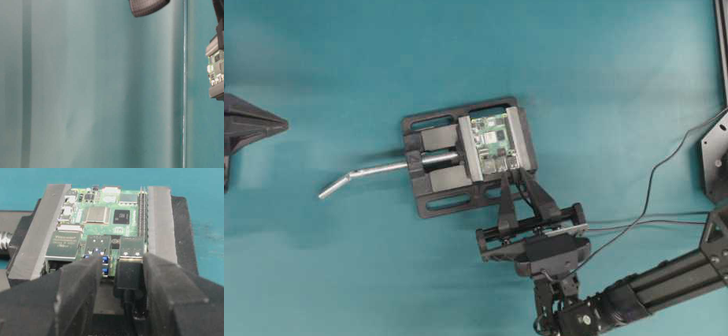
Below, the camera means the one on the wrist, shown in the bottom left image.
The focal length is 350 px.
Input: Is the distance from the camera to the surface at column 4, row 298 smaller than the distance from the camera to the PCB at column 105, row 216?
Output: Yes.
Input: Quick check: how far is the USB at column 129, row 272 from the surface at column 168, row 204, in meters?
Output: 0.053
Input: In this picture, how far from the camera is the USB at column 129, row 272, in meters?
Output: 0.167
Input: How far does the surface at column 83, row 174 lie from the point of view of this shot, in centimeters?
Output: 35.9
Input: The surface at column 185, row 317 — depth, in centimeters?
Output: 8.2
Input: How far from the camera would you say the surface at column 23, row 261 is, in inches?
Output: 7.0
